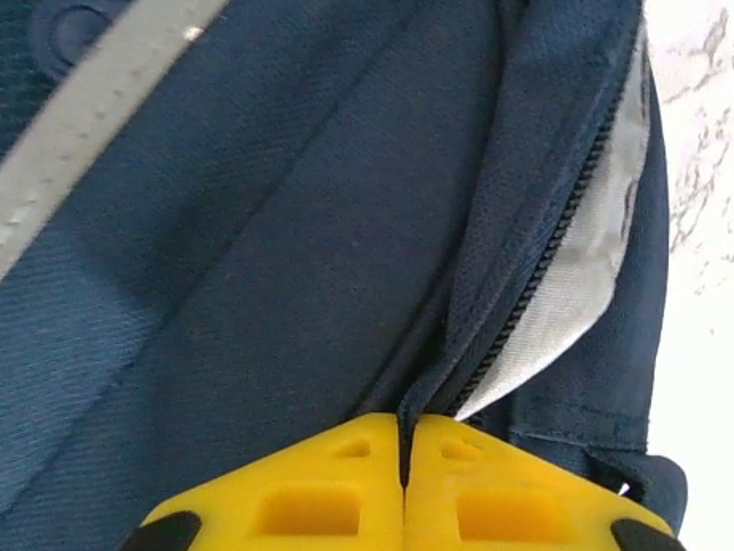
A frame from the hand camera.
Which of these two is further from the camera: the spot at pixel x=464, y=325, the spot at pixel x=726, y=408?
Answer:
The spot at pixel x=726, y=408.
the depth at the spot at pixel x=160, y=470 (mm)?
Answer:
104 mm.
Measure how far the spot at pixel x=682, y=413 and the spot at pixel x=726, y=408 are from each other. (in mm)
Answer:
15 mm.
i need the depth for the spot at pixel x=128, y=228
(in mm)
Answer:
93 mm.
Estimate depth: the spot at pixel x=698, y=5. (in mm)
Answer:
172 mm.
depth from camera for the spot at pixel x=682, y=413
(in mm)
Answer:
179 mm.
Depth reading at the spot at pixel x=521, y=118 (mm)?
Answer:
93 mm.
